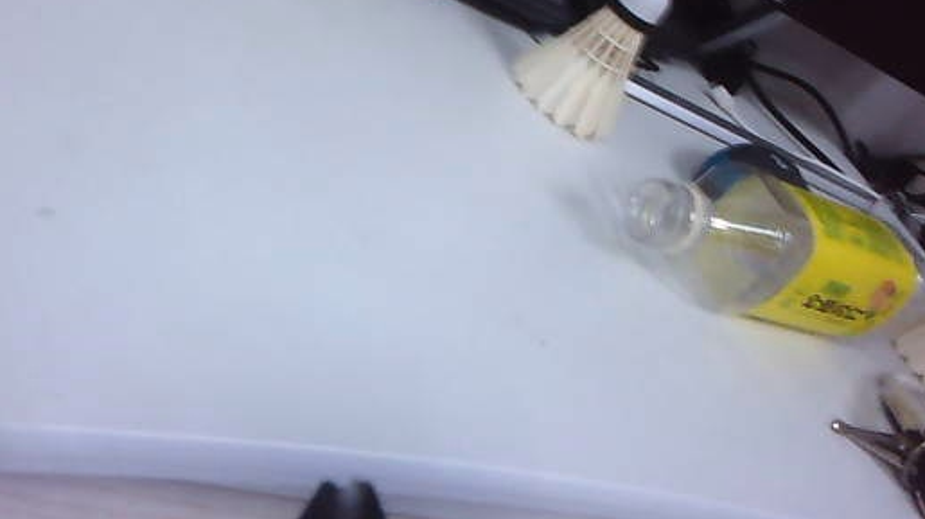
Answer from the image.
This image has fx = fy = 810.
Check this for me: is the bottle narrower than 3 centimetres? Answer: no
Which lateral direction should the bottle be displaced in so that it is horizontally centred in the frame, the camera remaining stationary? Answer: left
